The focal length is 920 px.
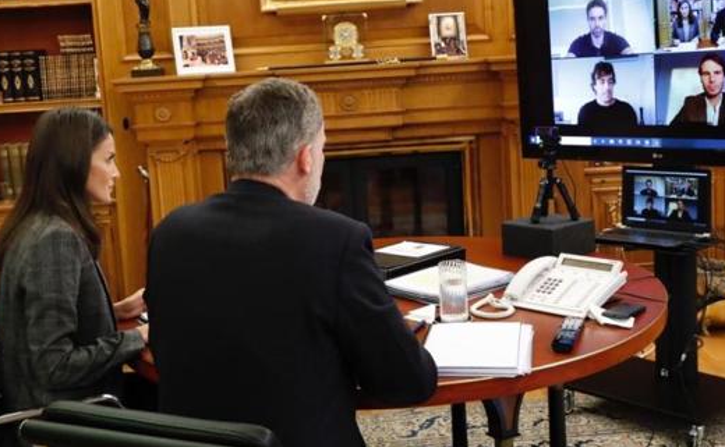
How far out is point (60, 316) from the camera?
1.89 meters

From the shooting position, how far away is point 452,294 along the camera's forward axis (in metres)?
2.00

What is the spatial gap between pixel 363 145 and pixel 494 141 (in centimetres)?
62

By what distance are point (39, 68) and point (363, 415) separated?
92.8 inches

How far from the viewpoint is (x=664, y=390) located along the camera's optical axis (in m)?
3.07

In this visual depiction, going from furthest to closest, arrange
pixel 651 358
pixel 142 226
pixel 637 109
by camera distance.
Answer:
pixel 142 226
pixel 651 358
pixel 637 109

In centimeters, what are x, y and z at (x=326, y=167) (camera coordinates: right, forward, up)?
(-17, 440, 27)

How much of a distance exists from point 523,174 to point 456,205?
38 cm

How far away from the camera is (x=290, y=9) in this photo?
13.7 feet

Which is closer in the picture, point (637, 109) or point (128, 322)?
point (128, 322)

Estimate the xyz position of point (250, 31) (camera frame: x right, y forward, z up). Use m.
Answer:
(-0.52, 4.24, 0.89)

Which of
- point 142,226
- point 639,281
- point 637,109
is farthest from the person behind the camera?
point 142,226

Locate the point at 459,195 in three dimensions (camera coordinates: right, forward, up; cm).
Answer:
(47, 442, 13)

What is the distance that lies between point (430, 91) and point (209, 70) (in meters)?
1.00

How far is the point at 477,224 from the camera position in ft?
14.5

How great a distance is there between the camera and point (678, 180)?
276 centimetres

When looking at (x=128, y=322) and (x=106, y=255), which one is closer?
(x=128, y=322)

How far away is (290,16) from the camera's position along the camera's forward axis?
13.9 feet

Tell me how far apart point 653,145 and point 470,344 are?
4.42 feet

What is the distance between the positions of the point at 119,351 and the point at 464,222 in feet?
8.90

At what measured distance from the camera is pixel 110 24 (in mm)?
4200

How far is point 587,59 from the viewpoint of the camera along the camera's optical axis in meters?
2.93

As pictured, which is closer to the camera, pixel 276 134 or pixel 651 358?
pixel 276 134
